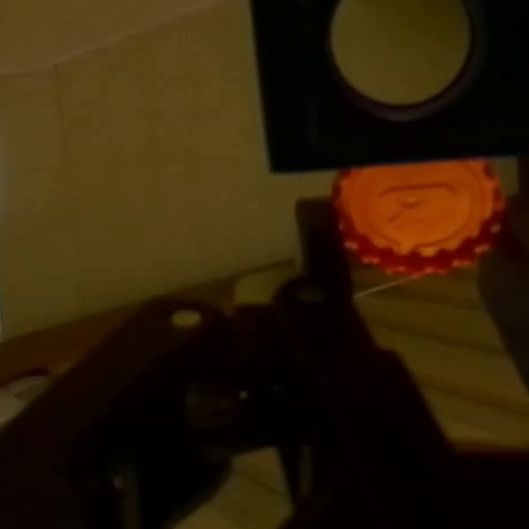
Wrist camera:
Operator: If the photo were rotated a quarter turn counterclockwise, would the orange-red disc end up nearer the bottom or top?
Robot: top
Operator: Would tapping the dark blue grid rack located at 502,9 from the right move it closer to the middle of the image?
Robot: yes
